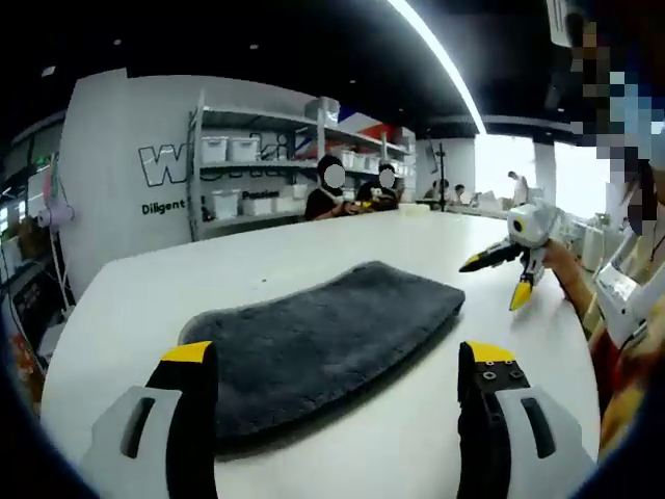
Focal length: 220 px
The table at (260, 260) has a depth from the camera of 0.573 m.
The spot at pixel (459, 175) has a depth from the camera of 5.353 m.
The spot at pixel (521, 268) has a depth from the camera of 0.456 m.
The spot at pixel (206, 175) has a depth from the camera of 2.133 m.
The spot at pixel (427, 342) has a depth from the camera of 0.245 m.
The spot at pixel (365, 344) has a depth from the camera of 0.204 m.
